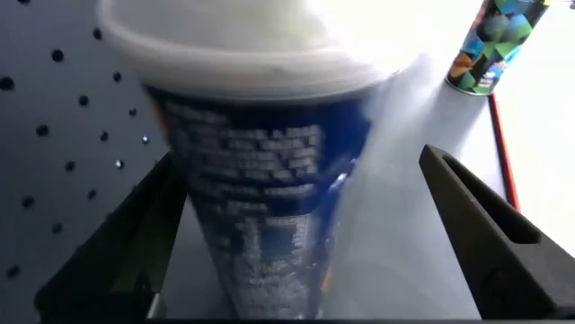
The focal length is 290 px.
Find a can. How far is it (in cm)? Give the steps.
Location: (508, 18)
Opposite edges: (472, 24), (517, 53)
Apparent size = √((517 - 472)² + (53 - 24)²) = 54 px
True size ≈ 6.4 cm
Distance = focal length · true size / apparent size = 290 · 6.4 / 54 = 34.4 cm
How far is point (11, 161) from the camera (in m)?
0.14
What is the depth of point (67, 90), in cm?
15.6
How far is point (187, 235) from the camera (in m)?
0.25
